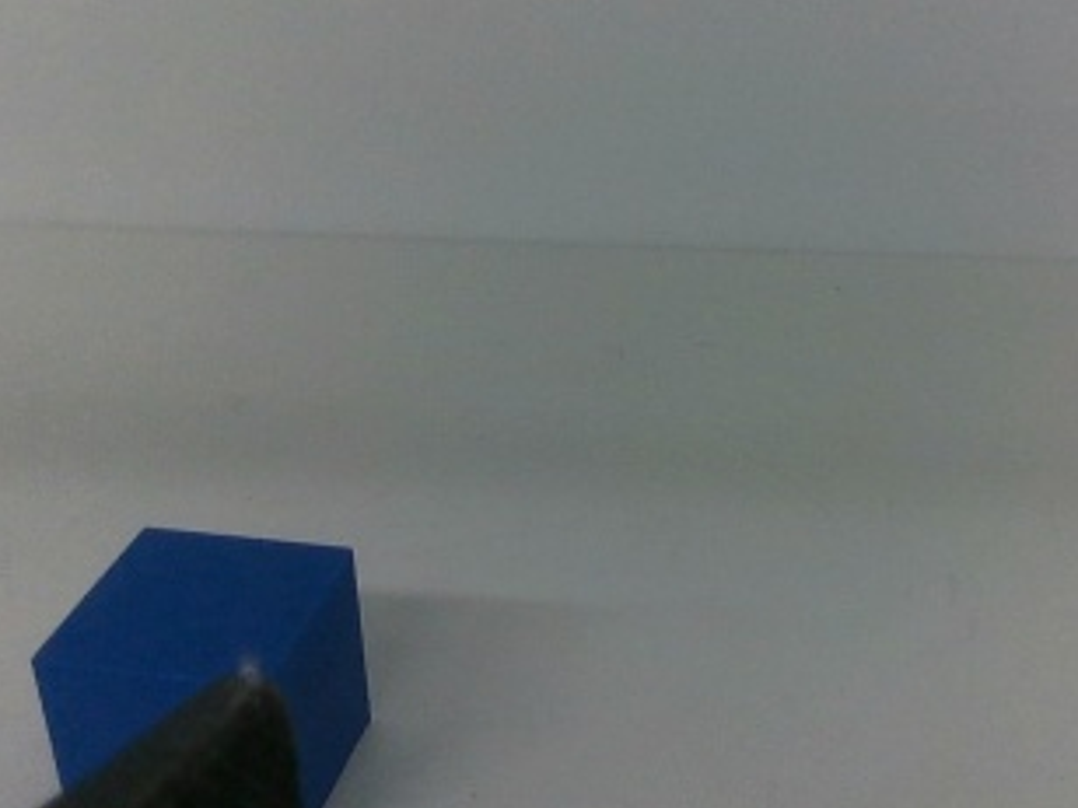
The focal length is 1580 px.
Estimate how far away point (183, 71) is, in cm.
62.7
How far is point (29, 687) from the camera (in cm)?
39.5
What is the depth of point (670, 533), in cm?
46.5
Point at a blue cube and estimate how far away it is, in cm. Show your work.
Pixel: (204, 606)
Edges: (37, 656), (364, 689)
Apparent size = √((364 - 37)² + (689 - 656)²) = 329 px
True size ≈ 7.4 cm
Distance from the camera = focal length × true size / apparent size = 1580 × 7.4 / 329 = 35.5 cm
